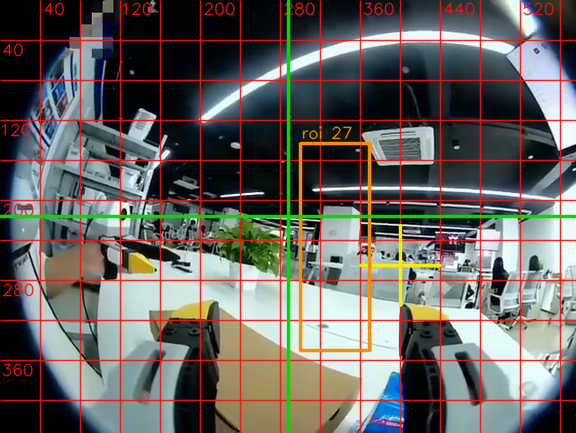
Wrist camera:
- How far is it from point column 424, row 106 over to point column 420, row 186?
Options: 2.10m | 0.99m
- 2.10m
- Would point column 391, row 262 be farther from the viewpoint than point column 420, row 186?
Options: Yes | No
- No
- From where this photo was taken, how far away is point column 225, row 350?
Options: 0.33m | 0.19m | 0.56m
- 0.19m
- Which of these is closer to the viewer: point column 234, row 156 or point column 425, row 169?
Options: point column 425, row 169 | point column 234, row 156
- point column 425, row 169
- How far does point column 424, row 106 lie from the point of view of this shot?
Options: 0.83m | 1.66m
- 1.66m
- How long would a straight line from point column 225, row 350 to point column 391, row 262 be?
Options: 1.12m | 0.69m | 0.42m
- 1.12m
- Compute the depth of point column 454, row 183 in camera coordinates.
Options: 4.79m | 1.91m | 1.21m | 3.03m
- 3.03m
